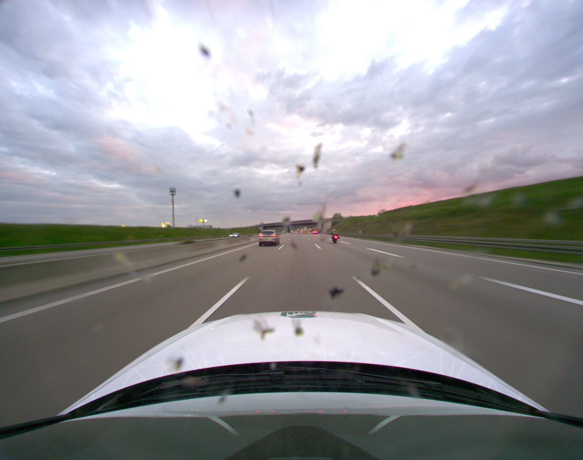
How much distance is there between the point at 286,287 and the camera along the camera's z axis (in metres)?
6.08

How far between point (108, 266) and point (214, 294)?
16.4 ft

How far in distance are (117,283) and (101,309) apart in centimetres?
287

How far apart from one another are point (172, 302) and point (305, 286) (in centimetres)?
330

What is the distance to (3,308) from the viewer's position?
4678 mm

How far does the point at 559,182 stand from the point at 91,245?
55.2m

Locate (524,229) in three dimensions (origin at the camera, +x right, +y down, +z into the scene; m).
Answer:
(15.44, 0.04, 14.73)

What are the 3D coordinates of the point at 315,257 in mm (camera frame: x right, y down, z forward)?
(1150, 1669, 12830)

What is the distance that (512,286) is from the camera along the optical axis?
18.9 feet

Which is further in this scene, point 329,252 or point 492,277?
point 329,252

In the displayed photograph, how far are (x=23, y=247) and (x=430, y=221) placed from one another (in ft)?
150

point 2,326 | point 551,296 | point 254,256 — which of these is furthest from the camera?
point 254,256

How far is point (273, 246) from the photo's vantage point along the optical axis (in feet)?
66.6

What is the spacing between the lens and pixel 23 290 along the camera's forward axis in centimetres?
521

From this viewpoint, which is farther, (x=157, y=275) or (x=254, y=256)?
(x=254, y=256)

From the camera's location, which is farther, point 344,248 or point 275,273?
point 344,248

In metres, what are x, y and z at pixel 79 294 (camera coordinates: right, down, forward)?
(-5.68, 1.71, 5.72)

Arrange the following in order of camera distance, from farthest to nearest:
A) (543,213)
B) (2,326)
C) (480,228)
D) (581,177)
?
(581,177), (480,228), (543,213), (2,326)

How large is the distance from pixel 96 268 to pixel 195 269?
10.3 feet

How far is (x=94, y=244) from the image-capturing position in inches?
1028

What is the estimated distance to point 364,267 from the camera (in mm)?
9159

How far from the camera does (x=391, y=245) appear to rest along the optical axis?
2198 centimetres

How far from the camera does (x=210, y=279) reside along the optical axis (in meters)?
7.34
